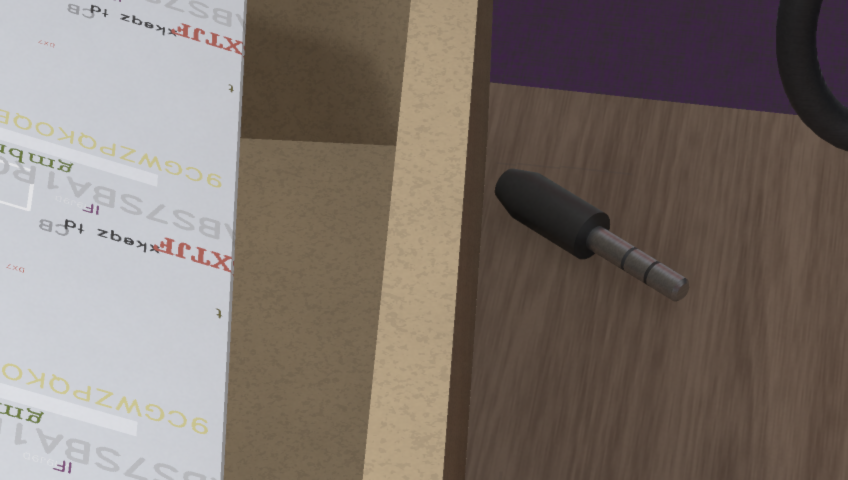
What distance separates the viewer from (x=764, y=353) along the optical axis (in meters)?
0.838

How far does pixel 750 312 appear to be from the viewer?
85.1 centimetres

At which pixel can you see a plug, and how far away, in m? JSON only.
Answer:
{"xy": [580, 228], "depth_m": 0.857}

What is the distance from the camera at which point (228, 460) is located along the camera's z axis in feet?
2.621

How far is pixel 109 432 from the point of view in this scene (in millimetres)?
593

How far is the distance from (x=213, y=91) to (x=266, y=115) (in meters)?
0.202

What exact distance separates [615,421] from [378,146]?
11.7 cm

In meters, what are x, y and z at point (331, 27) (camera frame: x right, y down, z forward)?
(-0.023, -0.053, 0.876)

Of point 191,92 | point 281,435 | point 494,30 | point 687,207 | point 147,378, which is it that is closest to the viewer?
point 147,378

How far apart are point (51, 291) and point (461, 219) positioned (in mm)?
76

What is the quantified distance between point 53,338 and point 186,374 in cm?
2.4

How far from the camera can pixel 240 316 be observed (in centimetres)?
84.0

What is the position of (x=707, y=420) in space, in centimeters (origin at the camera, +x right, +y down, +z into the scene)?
(6.6, 4.2, 81.8)

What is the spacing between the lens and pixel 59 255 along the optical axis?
628 mm

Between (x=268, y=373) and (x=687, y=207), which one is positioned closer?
(x=268, y=373)

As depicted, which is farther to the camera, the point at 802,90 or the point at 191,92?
the point at 802,90

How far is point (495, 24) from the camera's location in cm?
246.0

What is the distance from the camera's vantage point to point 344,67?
883 mm
